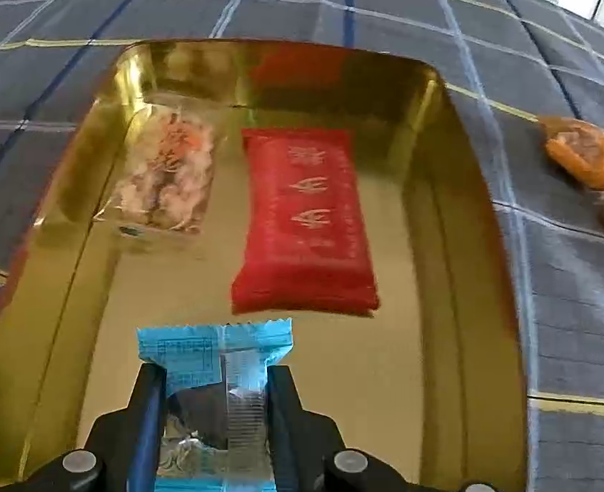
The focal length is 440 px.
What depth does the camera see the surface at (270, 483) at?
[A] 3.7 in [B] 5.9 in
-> A
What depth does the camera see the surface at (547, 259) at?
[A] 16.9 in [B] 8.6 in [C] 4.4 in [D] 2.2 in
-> B
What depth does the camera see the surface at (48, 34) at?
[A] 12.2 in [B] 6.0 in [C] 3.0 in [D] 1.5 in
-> A
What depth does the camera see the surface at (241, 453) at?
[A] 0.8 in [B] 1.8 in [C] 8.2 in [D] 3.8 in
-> D
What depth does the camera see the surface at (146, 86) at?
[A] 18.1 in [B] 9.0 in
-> B
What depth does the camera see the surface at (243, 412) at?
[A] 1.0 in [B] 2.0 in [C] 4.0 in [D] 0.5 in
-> C
